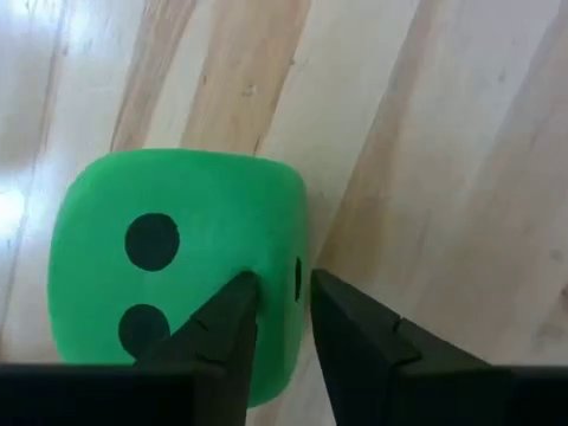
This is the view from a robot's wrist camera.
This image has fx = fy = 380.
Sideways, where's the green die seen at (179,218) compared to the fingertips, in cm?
3.1 cm to the left
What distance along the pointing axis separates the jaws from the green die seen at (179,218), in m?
0.011 m
